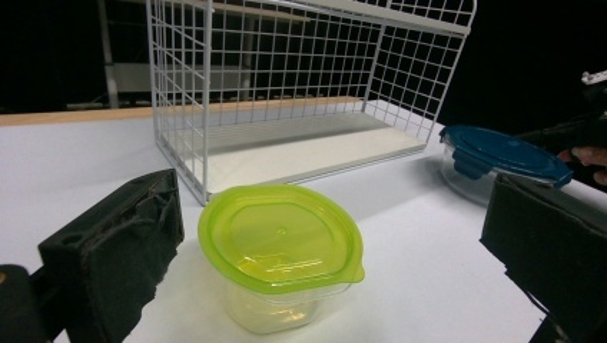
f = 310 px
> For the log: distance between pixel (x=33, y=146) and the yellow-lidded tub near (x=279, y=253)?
Approximately 34.7 centimeters.
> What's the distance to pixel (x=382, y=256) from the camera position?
Approximately 28.7 centimeters.
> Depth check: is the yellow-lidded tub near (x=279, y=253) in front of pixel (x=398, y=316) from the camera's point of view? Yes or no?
Yes.
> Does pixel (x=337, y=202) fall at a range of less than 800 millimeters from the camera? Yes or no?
Yes.
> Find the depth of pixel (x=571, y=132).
Approximately 40.9 centimeters.
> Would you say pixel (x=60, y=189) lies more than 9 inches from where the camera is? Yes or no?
Yes.
